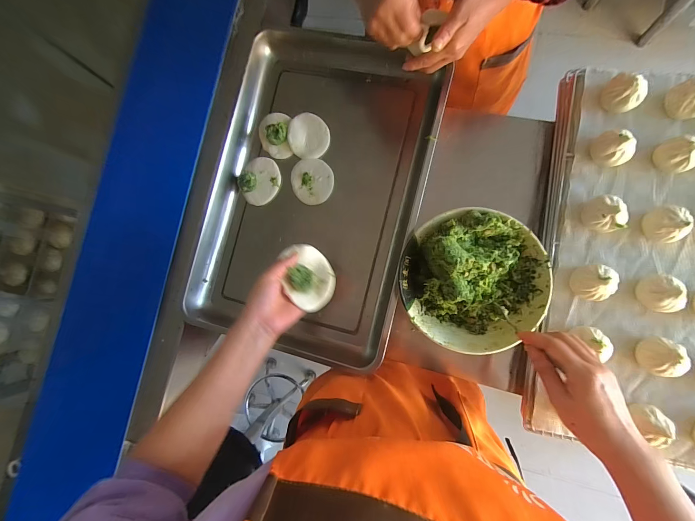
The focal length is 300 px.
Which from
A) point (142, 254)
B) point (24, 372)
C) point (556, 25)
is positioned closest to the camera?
point (142, 254)

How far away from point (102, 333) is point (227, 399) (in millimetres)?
470

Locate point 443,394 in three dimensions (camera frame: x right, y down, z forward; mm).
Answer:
(165, 233, 516)

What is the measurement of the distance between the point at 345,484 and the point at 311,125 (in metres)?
0.550

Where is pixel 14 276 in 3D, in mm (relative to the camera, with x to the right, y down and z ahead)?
(-910, 43, 810)

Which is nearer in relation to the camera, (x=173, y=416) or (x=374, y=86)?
(x=173, y=416)

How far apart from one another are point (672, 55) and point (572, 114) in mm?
1109

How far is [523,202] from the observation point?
56.5cm

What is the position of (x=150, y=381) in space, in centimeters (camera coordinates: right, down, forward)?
(-36.2, 22.0, 54.3)

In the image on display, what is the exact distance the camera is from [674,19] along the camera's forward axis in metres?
1.006

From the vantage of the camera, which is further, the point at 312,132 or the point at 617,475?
the point at 312,132

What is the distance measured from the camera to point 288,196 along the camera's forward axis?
57.7 centimetres

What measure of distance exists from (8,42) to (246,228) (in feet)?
3.836

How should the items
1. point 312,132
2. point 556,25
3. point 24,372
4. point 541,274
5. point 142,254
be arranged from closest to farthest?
point 541,274 < point 312,132 < point 142,254 < point 24,372 < point 556,25

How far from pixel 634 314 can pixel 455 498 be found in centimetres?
43.6

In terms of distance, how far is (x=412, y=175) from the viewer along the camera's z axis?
53.7 cm

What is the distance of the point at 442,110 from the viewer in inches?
19.88

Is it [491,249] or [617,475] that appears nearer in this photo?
[617,475]

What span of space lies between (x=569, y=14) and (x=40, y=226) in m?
1.912

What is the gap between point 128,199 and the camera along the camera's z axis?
61.5 cm

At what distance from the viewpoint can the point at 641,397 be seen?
446mm

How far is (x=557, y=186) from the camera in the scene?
486 mm

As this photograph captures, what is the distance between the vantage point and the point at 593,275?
16.89 inches
